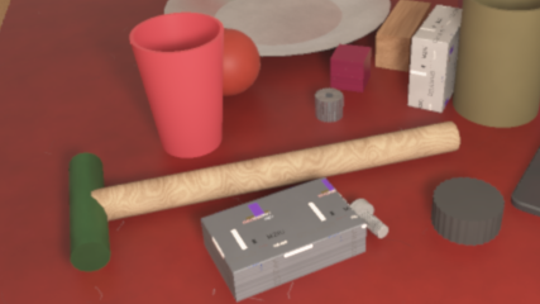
[request] Now find how far the cap at (467,210) is from the cube at (350,67). Answer in cm. Roughly is fine.
[reply] 22 centimeters
[request] Identify whichever of the block at (400,34) and the cap at (467,210) lies farther from the camera.
[reply] The block
[request] Can you see whether the spot at pixel (291,237) or the cube at (350,67) is farther from the camera?
[reply] The cube at (350,67)
[request] Depth check: is the spot at pixel (238,188) in front of the spot at pixel (357,57) from the camera's point of view? Yes or no?
[reply] Yes
[request] At what distance from the camera does the spot at pixel (352,166) appear (cm)? Roughly is fine.
[reply] 56 centimeters
